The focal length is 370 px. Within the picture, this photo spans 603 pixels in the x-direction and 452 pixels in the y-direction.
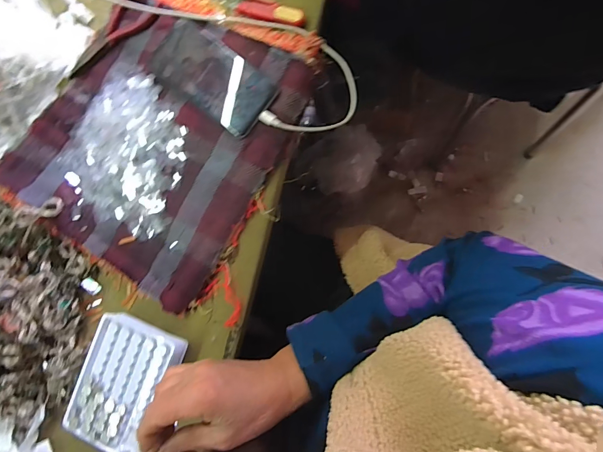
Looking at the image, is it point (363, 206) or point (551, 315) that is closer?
point (551, 315)

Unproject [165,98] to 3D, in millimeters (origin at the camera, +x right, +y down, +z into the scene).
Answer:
(-163, -151, 438)

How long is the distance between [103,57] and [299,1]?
0.846 feet

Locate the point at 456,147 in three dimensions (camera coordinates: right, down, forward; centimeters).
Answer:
(45.5, -23.1, 112.0)

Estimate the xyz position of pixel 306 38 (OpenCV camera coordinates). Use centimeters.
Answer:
(0.5, -21.4, 42.9)

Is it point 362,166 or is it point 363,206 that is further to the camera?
point 363,206

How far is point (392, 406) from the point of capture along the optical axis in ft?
0.848

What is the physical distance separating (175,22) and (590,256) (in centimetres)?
115.9

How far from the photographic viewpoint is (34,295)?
397 mm

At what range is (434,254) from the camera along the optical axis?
35.7 cm

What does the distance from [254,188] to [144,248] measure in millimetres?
145

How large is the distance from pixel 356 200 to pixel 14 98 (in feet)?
2.787

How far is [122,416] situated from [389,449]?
0.289 m

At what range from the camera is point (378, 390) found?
0.278 m

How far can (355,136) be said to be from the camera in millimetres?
868

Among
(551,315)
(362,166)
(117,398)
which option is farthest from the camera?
(362,166)

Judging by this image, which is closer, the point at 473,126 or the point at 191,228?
the point at 191,228

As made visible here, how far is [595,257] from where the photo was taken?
1.037 metres

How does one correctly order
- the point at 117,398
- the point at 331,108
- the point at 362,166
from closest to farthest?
the point at 117,398 < the point at 362,166 < the point at 331,108

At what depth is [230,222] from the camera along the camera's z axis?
1.347 ft

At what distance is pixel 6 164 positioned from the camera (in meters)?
0.415

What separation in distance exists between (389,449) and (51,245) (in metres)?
0.424

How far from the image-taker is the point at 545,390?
18.5 centimetres
